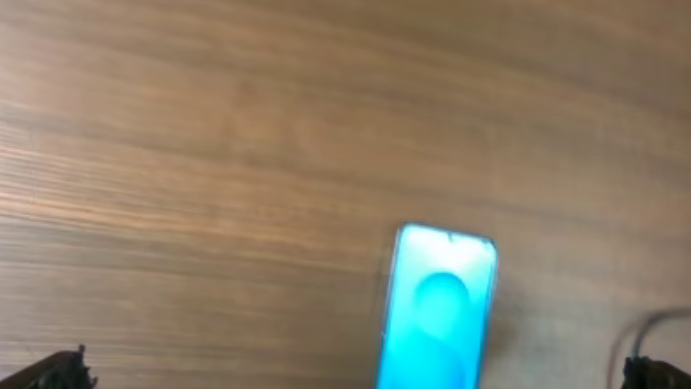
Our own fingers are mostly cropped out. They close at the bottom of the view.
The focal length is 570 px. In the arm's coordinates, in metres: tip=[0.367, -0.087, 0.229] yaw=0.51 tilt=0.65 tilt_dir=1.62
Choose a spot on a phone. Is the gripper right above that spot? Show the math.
Phone: at (443, 263)
Going straight down, the gripper lands at: (229, 290)
Error right in the image ≈ 0.133 m
Error up in the image ≈ 0.016 m
Image right, in the arm's axes = (cos(yaw), sin(yaw)) = (cos(0.51), sin(0.51)) = (0.873, 0.488)
Image up, in the arm's axes = (-sin(yaw), cos(yaw)) = (-0.488, 0.873)
Move = error right × image right + error up × image up = 0.133 × (0.873, 0.488) + 0.016 × (-0.488, 0.873) = (0.108, 0.079) m
Target = tip + move = (0.367, -0.087) + (0.108, 0.079) = (0.475, -0.008) m
Distance to move = √(0.108² + 0.079²) = 0.134 m
Lined up (within 0.02 m)? 0.134 ≥ 0.02, so no
